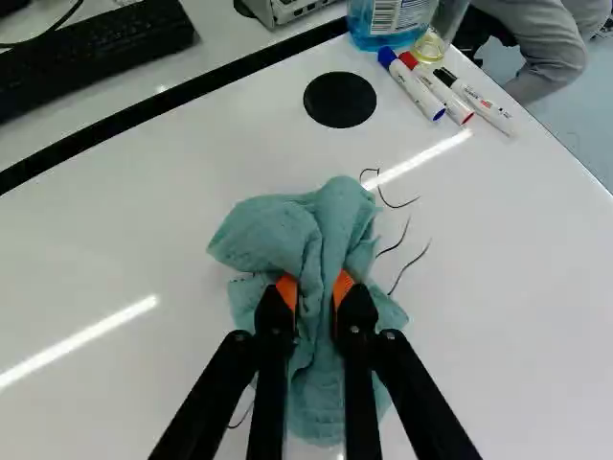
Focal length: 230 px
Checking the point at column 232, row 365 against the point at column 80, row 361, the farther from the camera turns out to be the point at column 80, row 361.
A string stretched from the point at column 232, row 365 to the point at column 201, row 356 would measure eleven centimetres.
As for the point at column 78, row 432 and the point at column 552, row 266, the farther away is the point at column 552, row 266.
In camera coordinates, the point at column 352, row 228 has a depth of sixteen centimetres.
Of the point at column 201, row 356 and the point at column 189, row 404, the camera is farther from the point at column 201, row 356.
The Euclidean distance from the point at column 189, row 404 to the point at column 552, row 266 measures thirty-two centimetres.
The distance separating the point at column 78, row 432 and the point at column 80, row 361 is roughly six centimetres.
